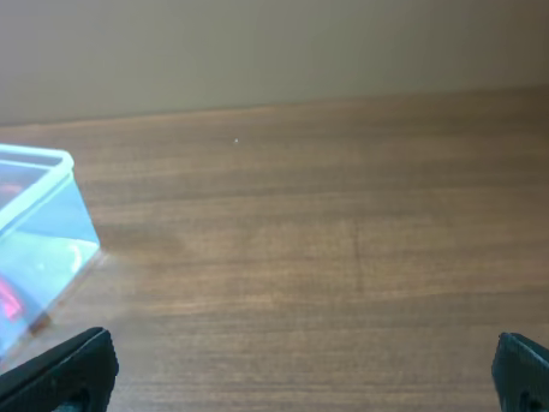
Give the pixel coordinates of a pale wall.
(284,40)
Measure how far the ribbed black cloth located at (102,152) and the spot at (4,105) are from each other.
I don't see any ribbed black cloth in this image.
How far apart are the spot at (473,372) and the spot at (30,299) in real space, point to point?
about 13.3 inches
